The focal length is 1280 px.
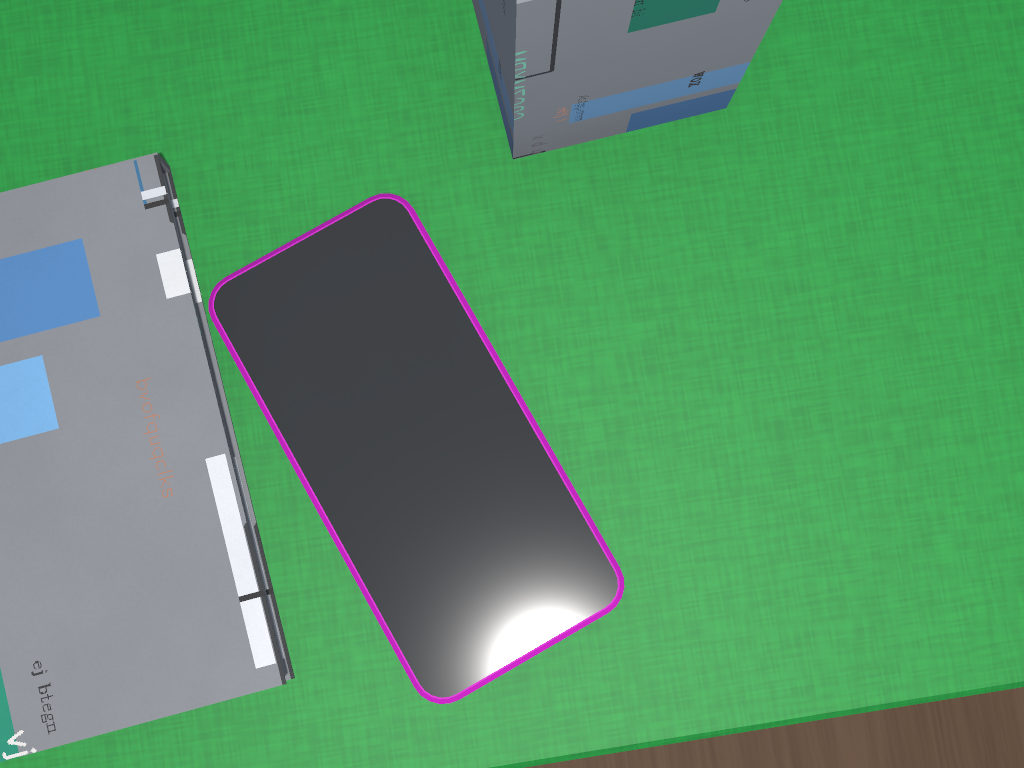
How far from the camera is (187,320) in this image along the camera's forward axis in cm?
37.4

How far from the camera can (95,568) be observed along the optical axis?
365 mm

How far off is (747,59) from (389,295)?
0.12 meters

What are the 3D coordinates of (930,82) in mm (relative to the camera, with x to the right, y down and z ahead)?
(130, -94, 400)

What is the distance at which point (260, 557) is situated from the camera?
380 millimetres

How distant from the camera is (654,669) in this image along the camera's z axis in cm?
37.8

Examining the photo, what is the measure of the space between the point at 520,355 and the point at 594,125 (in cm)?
7.2

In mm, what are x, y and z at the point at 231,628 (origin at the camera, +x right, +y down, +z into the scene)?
(-79, 69, 363)

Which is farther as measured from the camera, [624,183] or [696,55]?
[624,183]

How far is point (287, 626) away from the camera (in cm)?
37.9

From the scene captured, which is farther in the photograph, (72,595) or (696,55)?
(72,595)

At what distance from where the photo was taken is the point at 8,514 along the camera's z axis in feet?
1.20

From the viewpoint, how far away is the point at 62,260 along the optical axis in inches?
14.78

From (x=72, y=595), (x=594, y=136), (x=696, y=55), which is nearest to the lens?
(x=696, y=55)

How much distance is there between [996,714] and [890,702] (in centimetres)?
89.5

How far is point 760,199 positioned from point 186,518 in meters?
0.20

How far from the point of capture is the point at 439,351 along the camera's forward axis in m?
0.38
